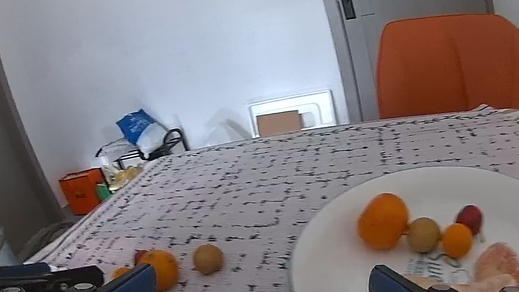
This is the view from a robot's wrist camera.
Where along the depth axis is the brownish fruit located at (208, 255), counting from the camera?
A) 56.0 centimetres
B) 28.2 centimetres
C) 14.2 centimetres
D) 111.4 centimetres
B) 28.2 centimetres
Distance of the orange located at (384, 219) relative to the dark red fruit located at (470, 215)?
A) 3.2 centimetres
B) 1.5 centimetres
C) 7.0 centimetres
C) 7.0 centimetres
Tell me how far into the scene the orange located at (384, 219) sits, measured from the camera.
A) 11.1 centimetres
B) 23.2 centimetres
B) 23.2 centimetres
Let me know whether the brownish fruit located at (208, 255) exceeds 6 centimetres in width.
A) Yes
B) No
B) No
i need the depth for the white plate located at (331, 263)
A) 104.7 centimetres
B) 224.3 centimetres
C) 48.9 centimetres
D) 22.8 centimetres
D) 22.8 centimetres
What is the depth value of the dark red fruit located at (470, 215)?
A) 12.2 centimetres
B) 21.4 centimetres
B) 21.4 centimetres
